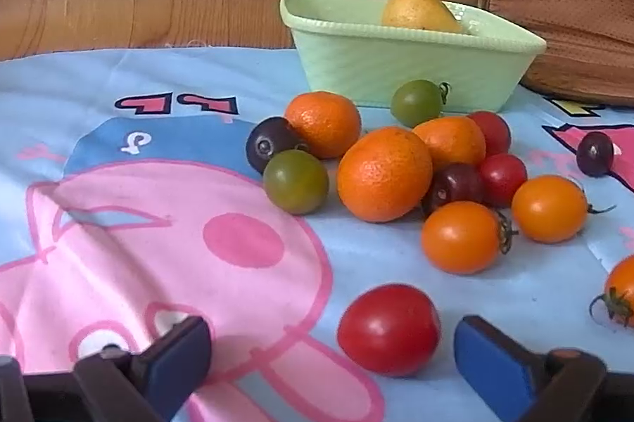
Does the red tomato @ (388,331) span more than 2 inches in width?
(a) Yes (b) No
(b)
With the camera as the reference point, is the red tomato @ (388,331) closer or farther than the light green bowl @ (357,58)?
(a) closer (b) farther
(a)
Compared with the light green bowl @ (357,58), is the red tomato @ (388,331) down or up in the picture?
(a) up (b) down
(b)
